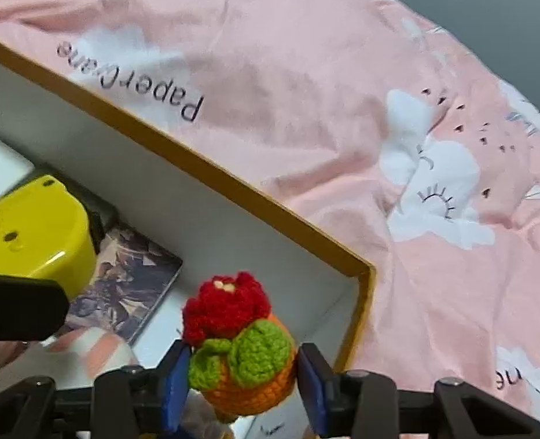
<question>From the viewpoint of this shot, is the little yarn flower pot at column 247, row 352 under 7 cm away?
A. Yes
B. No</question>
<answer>B</answer>
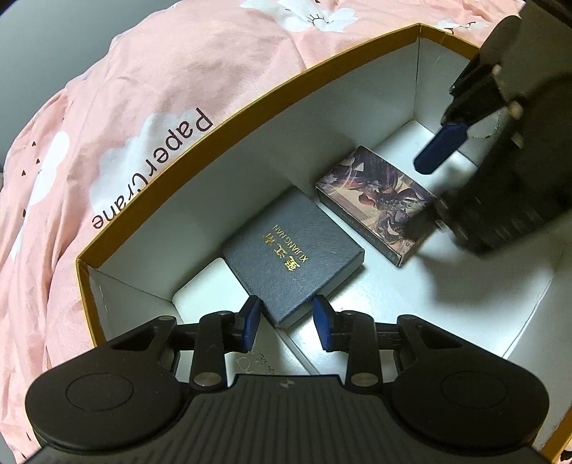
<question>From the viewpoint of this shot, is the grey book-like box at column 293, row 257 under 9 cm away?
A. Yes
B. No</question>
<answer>B</answer>
